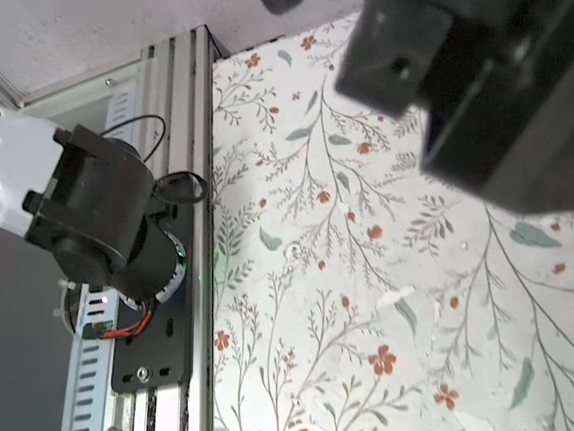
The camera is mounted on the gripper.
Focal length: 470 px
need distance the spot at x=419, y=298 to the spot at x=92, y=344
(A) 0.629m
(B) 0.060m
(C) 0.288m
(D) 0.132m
C
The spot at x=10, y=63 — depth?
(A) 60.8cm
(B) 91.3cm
A
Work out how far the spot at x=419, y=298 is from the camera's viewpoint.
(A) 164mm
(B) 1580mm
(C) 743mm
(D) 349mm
D
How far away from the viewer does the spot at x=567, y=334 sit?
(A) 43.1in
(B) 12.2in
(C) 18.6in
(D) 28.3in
B
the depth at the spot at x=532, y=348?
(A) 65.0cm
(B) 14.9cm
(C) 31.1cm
C
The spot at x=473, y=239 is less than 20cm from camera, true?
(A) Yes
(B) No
B
